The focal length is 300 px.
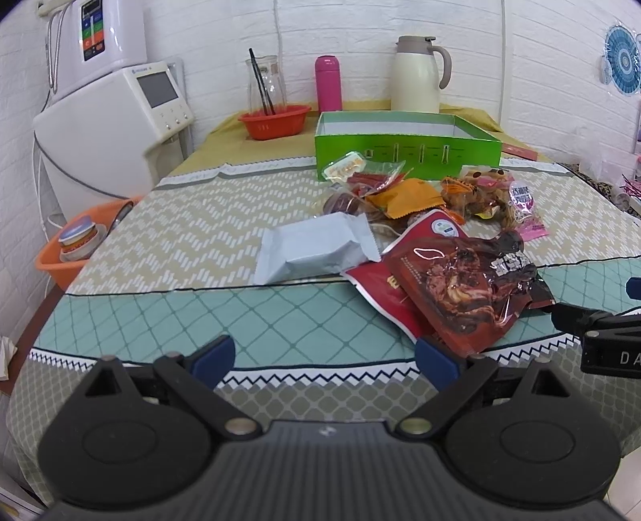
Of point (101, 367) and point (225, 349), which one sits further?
point (225, 349)

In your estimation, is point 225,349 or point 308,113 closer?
point 225,349

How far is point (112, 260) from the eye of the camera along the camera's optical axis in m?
0.298

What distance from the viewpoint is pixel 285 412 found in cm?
15.8

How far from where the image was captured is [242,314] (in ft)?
0.732

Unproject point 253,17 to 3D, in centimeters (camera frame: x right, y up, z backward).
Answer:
(-20.6, 66.8, -57.4)

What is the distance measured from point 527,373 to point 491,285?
5.61 inches

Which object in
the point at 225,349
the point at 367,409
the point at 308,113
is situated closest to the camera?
the point at 225,349

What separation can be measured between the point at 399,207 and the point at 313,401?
0.614 ft

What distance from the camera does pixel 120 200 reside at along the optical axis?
629 mm

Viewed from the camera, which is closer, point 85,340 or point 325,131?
point 85,340

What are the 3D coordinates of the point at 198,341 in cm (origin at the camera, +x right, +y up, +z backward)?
(-9.8, -5.6, -20.3)

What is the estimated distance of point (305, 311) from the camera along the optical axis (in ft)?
0.735

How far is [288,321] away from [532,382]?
174 millimetres

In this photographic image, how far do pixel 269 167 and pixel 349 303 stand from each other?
341 millimetres

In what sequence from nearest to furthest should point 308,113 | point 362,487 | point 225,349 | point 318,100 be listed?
point 362,487 → point 225,349 → point 318,100 → point 308,113

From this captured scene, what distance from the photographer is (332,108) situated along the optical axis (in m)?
0.680

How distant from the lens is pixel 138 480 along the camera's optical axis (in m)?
0.035

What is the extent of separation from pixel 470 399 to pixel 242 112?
2.880 ft

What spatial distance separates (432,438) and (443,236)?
8.27 inches

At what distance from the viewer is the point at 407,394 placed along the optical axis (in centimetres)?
16.4

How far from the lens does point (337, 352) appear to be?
19.3 centimetres

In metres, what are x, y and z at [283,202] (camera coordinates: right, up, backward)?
(-0.060, 0.081, -0.370)
